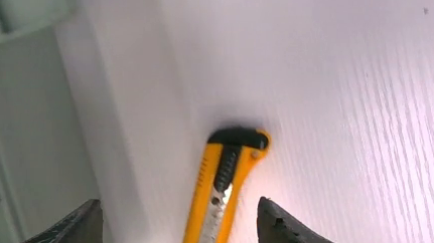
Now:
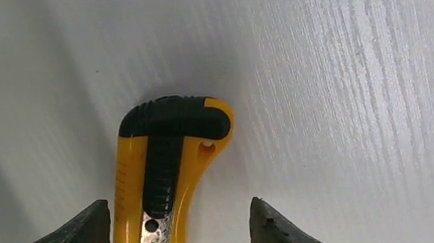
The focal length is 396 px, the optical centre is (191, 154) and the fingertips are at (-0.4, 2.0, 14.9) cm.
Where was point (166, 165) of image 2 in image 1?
[230, 162]
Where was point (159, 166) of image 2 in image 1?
[226, 163]
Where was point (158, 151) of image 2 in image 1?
[227, 153]
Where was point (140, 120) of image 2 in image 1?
[220, 135]
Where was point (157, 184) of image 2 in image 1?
[223, 173]
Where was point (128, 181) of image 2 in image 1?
[207, 170]
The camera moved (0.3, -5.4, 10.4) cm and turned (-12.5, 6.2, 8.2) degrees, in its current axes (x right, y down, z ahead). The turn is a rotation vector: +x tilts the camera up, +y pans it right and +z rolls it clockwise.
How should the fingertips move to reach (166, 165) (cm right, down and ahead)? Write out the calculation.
Match in image 1: (230, 162)
Lens distortion: small
With the camera's turn undone = (230, 162) rotated by (12.5, -6.2, -8.2) degrees = (182, 72)
Shift in y = 72 - 165 = -93 px
Pixels from centre = 72 - 154 = -82 px
Depth = (focal length * move down - pixels from centre * move ahead) / shift = (396 * (-5.4) - (-82) * 10.4) / (-93) = (-2138.4 - (-852.8)) / (-93) = -1285.6 / (-93) = 13.8 cm
Right of the camera = (x - centre x) * depth / focal length = (166 - 191) * 13.8 / 396 = -0.9 cm
Down from the camera = (y - centre y) * depth / focal length = (165 - 154) * 13.8 / 396 = 0.4 cm
From the fingertips = (right, down, depth) - fingertips = (-0.9, 0.4, 13.8) - (-0.4, 2.0, 14.9) = (-0.5, -1.6, -1.1) cm
Between the fingers? no
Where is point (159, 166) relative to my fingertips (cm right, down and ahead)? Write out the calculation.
Match in image 1: (226, 163)
Lens distortion: small
With the camera's turn undone = (226, 163) rotated by (12.5, -6.2, -8.2) degrees = (178, 74)
Shift in y = 74 - 166 = -92 px
Pixels from centre = 74 - 154 = -80 px
Depth = (focal length * move down - pixels from centre * move ahead) / shift = (396 * (-5.4) - (-80) * 10.4) / (-92) = (-2138.4 - (-832)) / (-92) = -1306.4 / (-92) = 14.2 cm
Right of the camera = (x - centre x) * depth / focal length = (159 - 191) * 14.2 / 396 = -1.1 cm
Down from the camera = (y - centre y) * depth / focal length = (166 - 154) * 14.2 / 396 = 0.4 cm
From the fingertips = (right, down, depth) - fingertips = (-1.1, 0.4, 14.2) - (-0.4, 2.0, 14.9) = (-0.7, -1.6, -0.7) cm
Between the fingers? maybe
